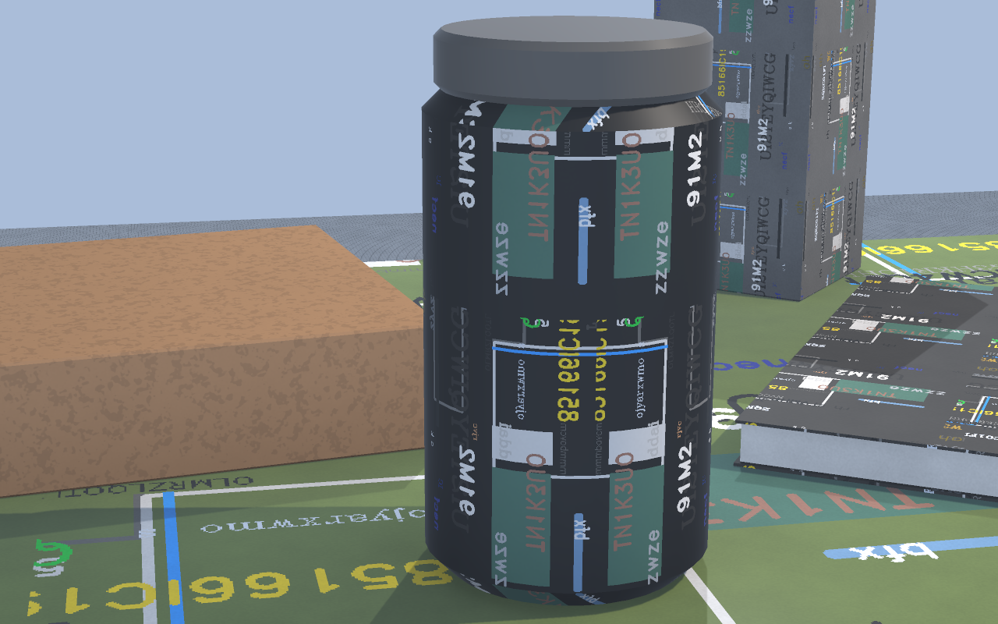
Measured from the camera, the farther of the jar located at (x=569, y=303) and the spot at (x=737, y=310) is the spot at (x=737, y=310).
Looking through the camera, the spot at (x=419, y=491) is about 52 centimeters away.
The distance between the lens and the spot at (x=217, y=554) is 47 centimeters.
From the look of it, the spot at (x=595, y=336) is 42 centimeters from the camera.
The scene depth at the spot at (x=655, y=157) is 41 centimeters.
The estimated depth of the spot at (x=491, y=26) from the camera is 44 centimeters.
